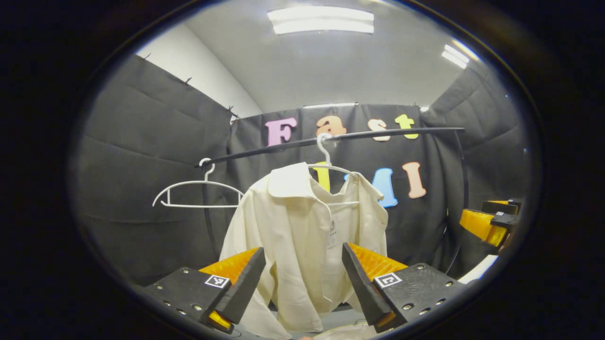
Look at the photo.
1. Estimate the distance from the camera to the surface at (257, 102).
291 cm
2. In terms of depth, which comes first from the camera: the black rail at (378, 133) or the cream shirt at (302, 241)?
the cream shirt
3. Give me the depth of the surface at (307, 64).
188 cm
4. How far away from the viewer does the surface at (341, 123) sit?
118 cm
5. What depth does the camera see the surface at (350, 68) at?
184 cm
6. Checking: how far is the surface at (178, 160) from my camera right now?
73 cm
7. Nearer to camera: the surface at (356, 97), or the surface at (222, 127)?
the surface at (222, 127)
